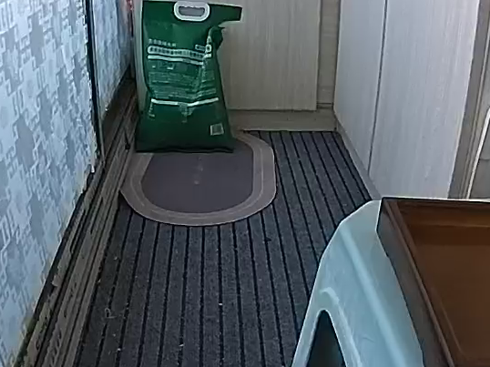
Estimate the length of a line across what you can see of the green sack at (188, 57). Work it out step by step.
True size ≈ 41.5 cm
Edge pixels: (183, 149), (191, 3)
Size in pixels = √((191 − 183)² + (149 − 3)²) = 146 px
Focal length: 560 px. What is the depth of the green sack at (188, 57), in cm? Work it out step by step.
Distance from the camera = focal length × true size / size in pixels = 560 × 41.5 / 146 = 159.2 cm
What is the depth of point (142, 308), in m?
0.988
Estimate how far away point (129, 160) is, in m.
1.478
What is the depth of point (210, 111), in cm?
150.4
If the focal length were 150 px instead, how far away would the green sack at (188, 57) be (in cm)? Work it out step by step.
Distance from the camera = focal length × true size / size in pixels = 150 × 41.5 / 146 = 42.6 cm
